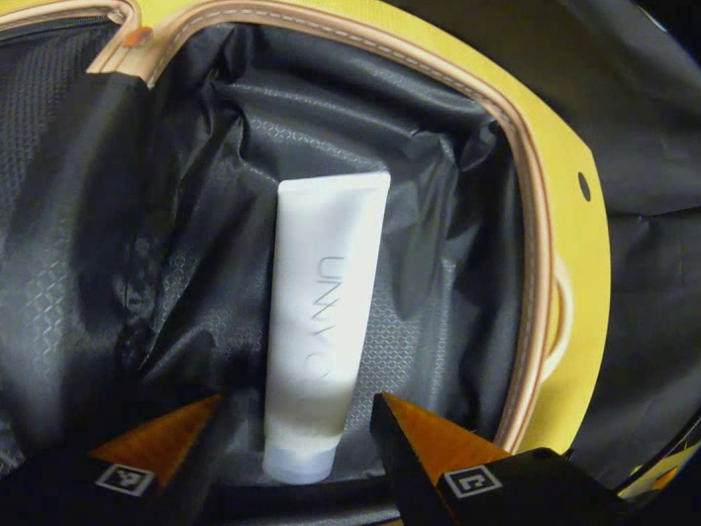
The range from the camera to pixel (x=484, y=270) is 17.5 centimetres.
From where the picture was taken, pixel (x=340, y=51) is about 11.7 centimetres away.
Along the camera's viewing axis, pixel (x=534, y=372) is 13.8 centimetres out.
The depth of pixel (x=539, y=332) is 13.9 centimetres.
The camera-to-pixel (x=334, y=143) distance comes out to 15.8 centimetres.
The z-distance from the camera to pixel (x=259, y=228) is 13.7 centimetres.
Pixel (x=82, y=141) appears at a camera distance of 5.6 centimetres.
